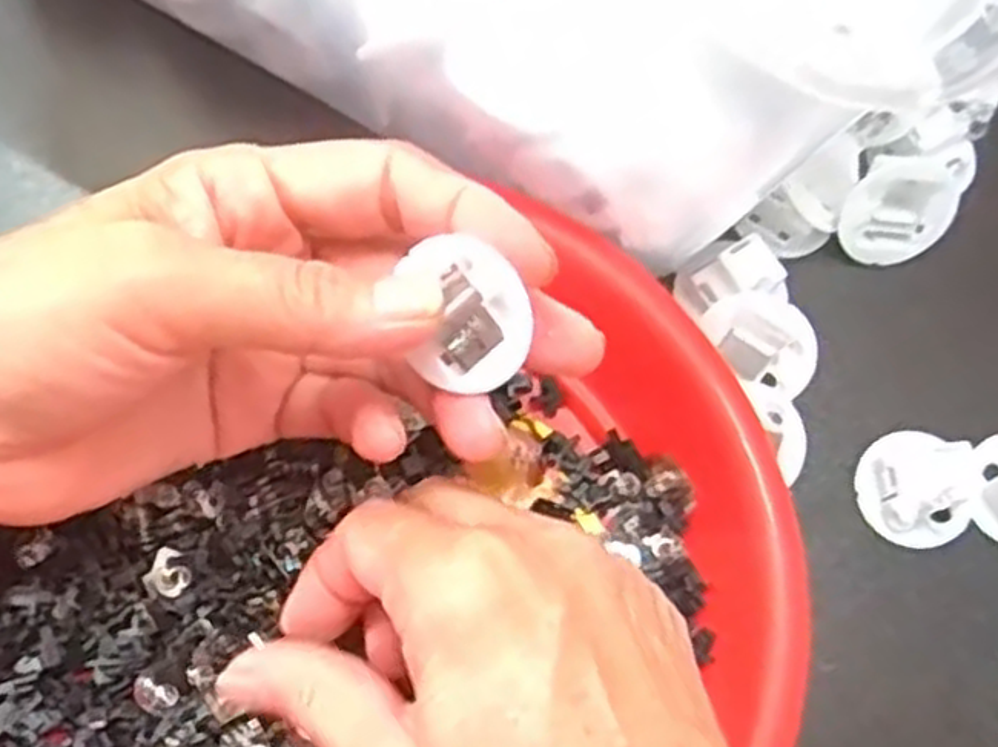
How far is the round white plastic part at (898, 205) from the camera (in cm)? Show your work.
Edges: (840, 211), (956, 211)
True span: about 3.4 cm
Span in the image = 956 - 840 = 116 px
Focal length: about 1030 px
Distance = focal length * true span / span in the image = 1030 * 3.4 / 116 = 30.2 cm
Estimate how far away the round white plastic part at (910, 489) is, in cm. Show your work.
Edges: (853, 480), (981, 480)
True span: about 3.5 cm
Span in the image = 981 - 853 = 128 px
Distance = focal length * true span / span in the image = 1030 * 3.5 / 128 = 28.2 cm
